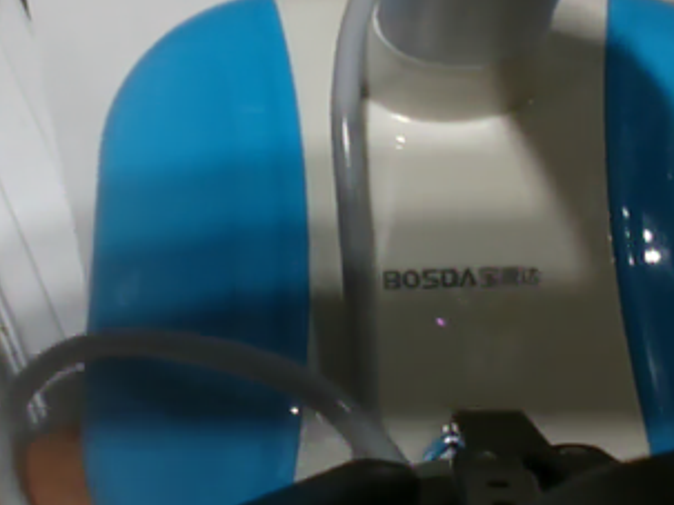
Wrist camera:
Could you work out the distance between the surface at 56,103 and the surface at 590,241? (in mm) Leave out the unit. 147
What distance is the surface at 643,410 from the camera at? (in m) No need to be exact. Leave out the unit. 0.22
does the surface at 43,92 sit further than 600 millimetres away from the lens no
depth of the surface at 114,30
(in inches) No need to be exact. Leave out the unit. 11
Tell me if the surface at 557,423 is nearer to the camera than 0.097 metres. no
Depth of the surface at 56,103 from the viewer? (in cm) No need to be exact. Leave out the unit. 27
